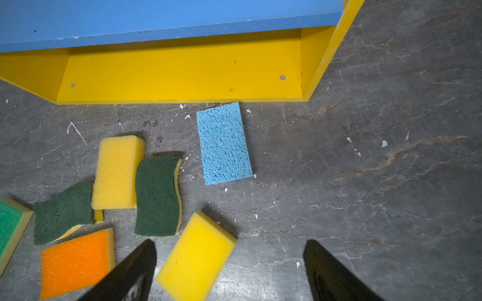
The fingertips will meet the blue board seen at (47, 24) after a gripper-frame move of 21.5 cm left, 12.4 cm up and 18.6 cm forward.
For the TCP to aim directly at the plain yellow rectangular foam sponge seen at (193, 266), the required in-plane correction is 4.7 cm left and 14.3 cm down.
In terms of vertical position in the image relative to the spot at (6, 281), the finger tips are further up.
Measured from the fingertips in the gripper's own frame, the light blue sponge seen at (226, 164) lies 0.3 cm left, 5.1 cm down and 16.8 cm forward.
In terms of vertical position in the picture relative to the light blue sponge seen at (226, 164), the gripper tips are further down.
